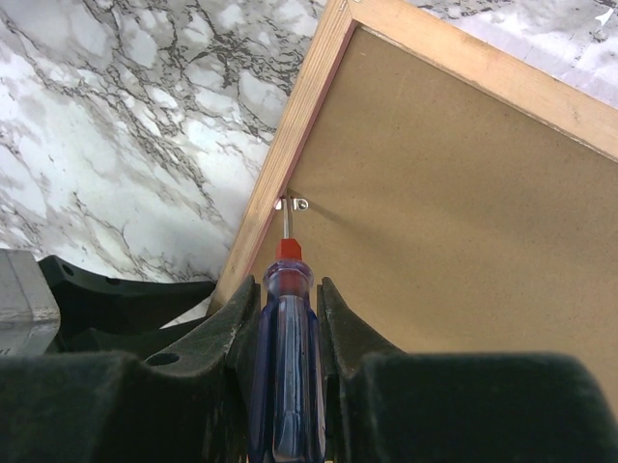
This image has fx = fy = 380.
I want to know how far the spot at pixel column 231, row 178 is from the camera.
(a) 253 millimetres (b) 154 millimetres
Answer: (a) 253 millimetres
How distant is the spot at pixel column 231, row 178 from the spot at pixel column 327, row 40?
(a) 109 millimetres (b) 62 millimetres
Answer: (a) 109 millimetres
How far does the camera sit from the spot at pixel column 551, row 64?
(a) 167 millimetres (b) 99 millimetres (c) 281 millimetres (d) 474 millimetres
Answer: (a) 167 millimetres
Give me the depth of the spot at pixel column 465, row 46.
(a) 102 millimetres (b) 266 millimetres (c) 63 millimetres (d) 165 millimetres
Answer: (d) 165 millimetres
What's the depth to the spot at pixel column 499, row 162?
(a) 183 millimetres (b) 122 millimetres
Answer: (a) 183 millimetres
